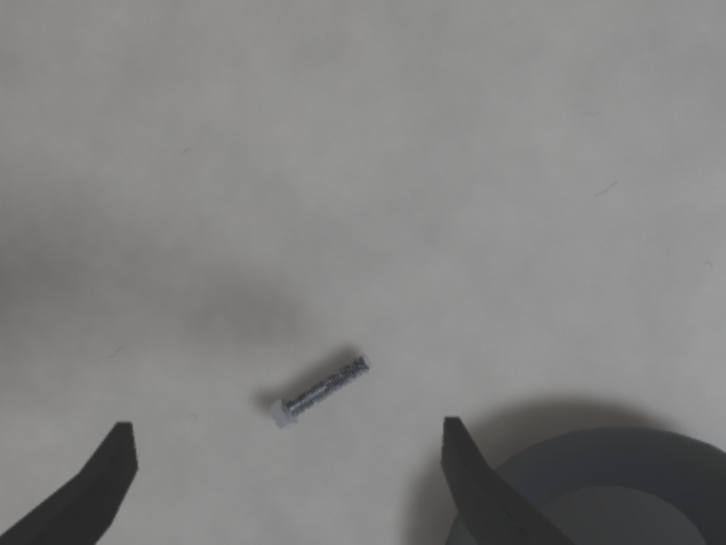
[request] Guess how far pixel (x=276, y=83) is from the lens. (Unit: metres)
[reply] 0.237 m
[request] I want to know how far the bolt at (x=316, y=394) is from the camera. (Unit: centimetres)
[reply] 24.3 cm
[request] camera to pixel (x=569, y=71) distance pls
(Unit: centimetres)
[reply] 22.7 cm
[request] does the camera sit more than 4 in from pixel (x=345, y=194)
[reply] yep
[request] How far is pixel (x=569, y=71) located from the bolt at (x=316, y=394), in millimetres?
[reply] 173 mm
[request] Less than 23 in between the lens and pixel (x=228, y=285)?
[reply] yep
